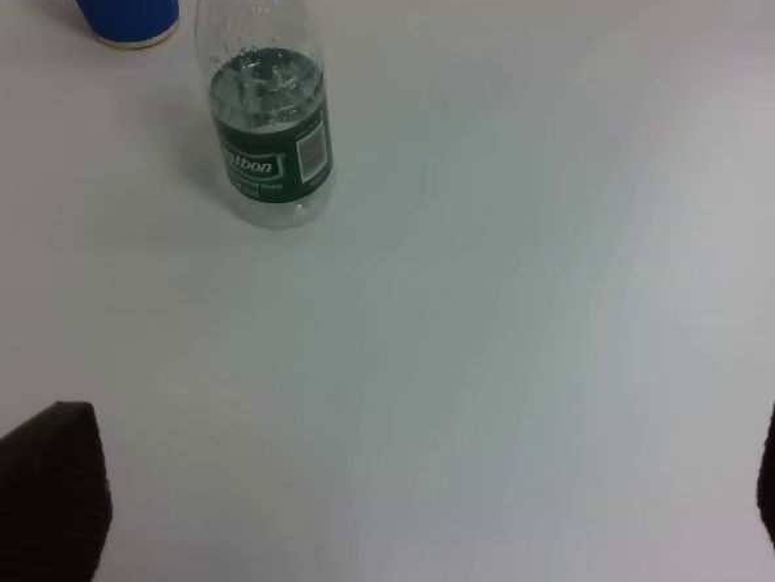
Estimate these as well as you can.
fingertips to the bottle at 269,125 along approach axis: 28.0 centimetres
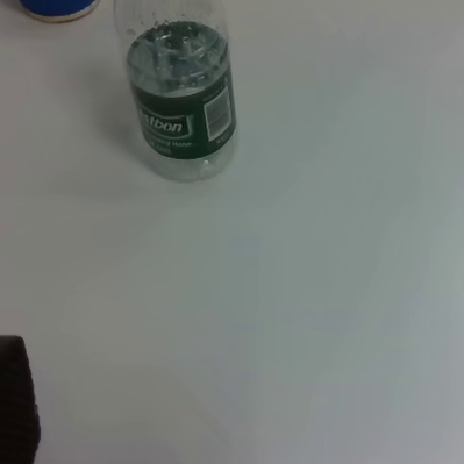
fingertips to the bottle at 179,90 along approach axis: 28.1 centimetres
